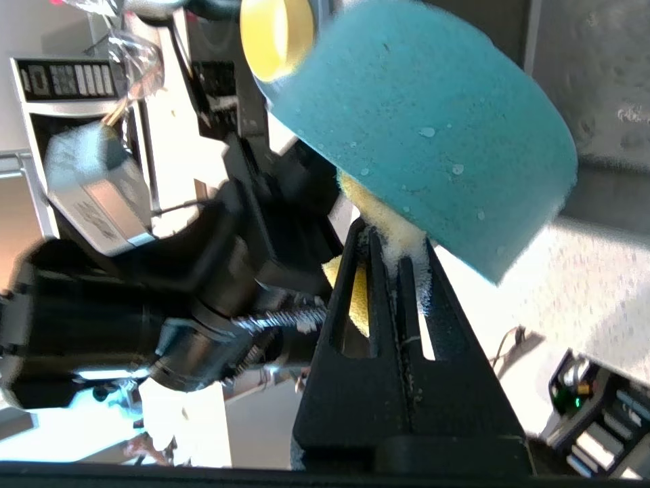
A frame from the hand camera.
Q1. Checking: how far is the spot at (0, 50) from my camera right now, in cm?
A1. Approx. 129.7 cm.

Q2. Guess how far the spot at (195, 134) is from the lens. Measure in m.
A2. Approx. 0.947 m.

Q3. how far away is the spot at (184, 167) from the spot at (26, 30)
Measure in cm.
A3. Approx. 73.9 cm.

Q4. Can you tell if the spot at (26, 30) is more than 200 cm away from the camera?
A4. No.

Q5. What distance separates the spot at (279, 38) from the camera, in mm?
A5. Approx. 514 mm.

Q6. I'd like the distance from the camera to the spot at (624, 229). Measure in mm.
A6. Approx. 304 mm.

